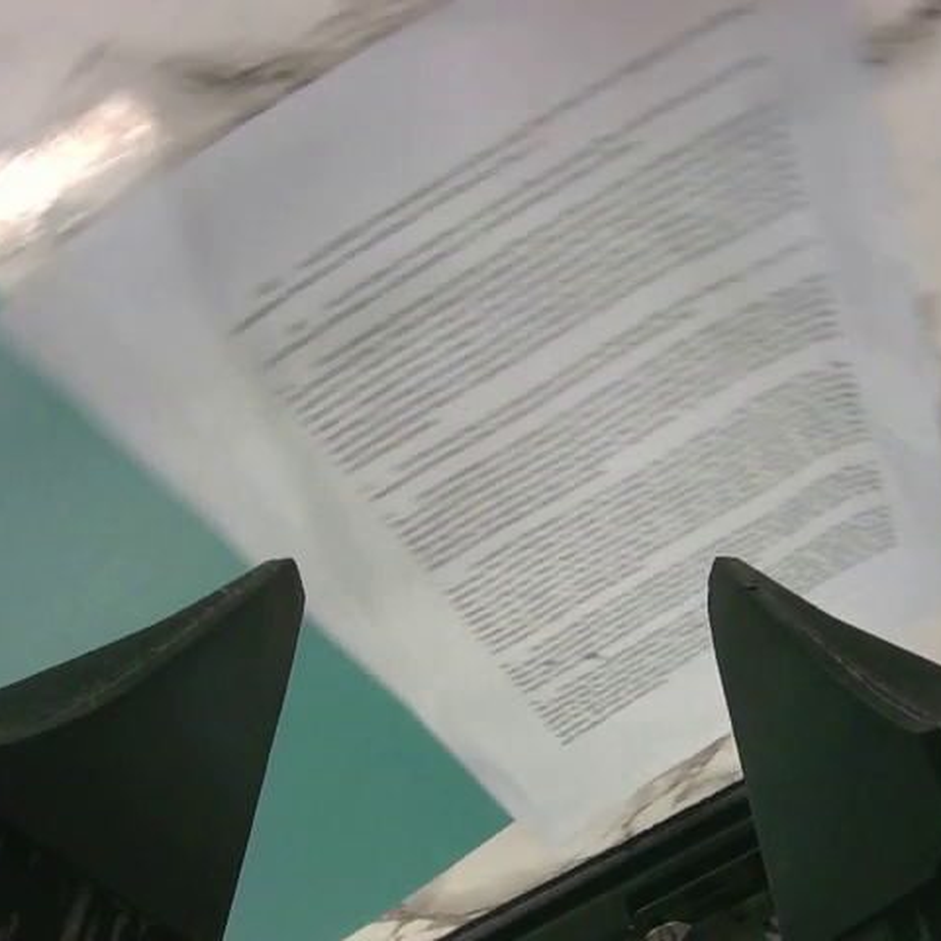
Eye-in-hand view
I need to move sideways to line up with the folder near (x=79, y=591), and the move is 14 cm to the left.
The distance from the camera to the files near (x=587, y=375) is 25 cm.
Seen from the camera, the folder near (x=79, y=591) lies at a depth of 24 cm.
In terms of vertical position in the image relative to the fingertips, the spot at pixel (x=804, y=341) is further up.
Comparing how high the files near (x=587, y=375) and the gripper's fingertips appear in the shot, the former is higher.
